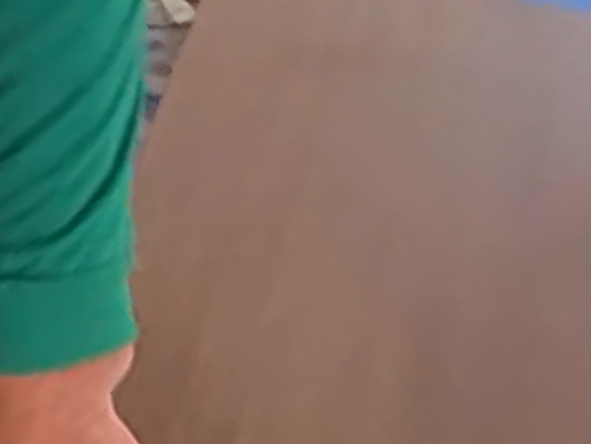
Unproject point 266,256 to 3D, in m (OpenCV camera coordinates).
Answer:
(-0.017, 0.020, 0.644)

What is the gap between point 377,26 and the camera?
2.610 feet

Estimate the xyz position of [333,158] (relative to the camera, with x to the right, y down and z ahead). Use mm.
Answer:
(25, -42, 704)

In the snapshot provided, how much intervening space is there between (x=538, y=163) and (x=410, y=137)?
8.2cm

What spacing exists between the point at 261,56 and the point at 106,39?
39.0cm

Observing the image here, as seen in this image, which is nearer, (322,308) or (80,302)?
(80,302)

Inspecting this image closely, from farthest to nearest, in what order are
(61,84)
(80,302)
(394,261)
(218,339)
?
(394,261), (218,339), (80,302), (61,84)

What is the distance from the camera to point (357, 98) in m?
0.74

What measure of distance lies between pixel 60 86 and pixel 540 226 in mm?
387

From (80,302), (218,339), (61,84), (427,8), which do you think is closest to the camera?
(61,84)

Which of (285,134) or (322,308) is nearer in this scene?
(322,308)

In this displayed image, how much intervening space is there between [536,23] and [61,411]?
534 mm

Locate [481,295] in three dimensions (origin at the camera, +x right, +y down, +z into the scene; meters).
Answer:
(0.106, 0.041, 0.633)

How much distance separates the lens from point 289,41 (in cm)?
76.3

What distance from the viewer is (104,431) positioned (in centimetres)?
42.6

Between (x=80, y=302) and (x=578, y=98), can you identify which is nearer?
(x=80, y=302)

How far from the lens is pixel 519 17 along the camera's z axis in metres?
0.82

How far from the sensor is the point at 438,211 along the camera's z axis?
682 millimetres

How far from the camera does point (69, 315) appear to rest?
394mm

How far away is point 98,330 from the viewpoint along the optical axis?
0.41 meters

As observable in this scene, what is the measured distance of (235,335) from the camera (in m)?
0.59

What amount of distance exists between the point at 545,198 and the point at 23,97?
413 mm

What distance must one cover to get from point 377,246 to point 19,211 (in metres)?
0.32
